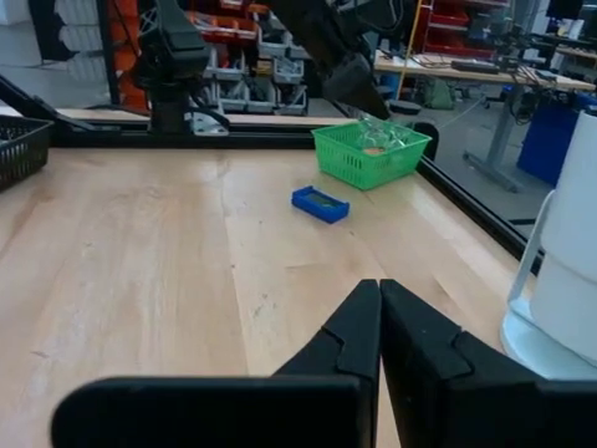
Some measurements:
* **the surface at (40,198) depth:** 46.4 cm
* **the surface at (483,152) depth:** 322.7 cm
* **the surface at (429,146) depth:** 69.8 cm
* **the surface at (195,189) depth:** 51.1 cm
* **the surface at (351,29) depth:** 45.7 cm
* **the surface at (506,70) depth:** 239.8 cm
